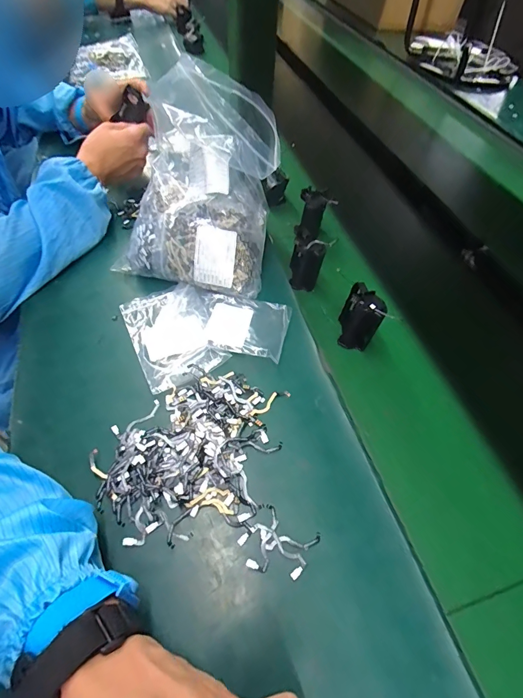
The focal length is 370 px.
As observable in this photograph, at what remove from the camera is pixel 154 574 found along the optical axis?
309 millimetres

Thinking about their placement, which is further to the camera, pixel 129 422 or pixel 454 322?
pixel 454 322

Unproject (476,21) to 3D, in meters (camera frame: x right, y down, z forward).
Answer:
(0.604, -0.920, 1.048)

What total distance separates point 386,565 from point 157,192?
1.544ft

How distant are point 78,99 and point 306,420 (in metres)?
0.68

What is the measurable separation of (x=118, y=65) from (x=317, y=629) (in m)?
1.17

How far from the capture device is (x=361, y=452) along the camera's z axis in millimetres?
367

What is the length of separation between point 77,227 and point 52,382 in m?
0.23

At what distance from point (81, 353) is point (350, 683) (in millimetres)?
405

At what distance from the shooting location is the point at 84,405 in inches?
15.76

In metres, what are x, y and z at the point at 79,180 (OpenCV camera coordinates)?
(-0.244, -0.226, 0.499)

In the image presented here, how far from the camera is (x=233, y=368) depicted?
1.360ft

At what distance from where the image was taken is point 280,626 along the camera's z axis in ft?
0.95

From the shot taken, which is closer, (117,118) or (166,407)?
(166,407)

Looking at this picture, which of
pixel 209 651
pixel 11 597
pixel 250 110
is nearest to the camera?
pixel 11 597

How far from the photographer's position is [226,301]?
1.582 ft

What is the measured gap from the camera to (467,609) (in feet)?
1.02

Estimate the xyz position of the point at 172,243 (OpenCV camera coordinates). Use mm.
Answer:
(-109, -129, 456)

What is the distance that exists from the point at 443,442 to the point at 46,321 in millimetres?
494

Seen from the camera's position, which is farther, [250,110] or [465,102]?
[465,102]

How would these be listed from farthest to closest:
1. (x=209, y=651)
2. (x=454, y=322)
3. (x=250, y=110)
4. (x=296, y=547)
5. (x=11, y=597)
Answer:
(x=454, y=322) → (x=250, y=110) → (x=296, y=547) → (x=209, y=651) → (x=11, y=597)

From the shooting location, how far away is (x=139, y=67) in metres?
0.91

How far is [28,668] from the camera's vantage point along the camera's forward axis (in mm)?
195
